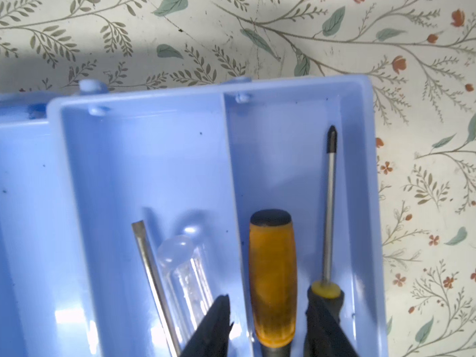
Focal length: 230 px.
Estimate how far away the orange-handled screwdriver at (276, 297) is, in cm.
10.0
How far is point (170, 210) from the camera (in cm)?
10.8
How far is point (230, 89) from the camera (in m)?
0.089
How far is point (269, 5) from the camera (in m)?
0.210
